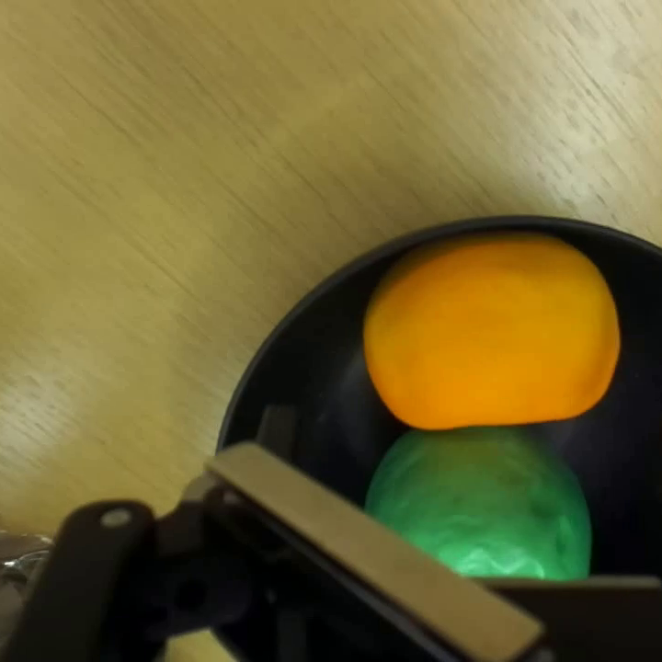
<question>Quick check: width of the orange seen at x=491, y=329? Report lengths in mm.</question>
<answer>78 mm.</answer>
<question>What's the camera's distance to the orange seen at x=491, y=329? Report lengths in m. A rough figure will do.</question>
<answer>0.20 m.</answer>
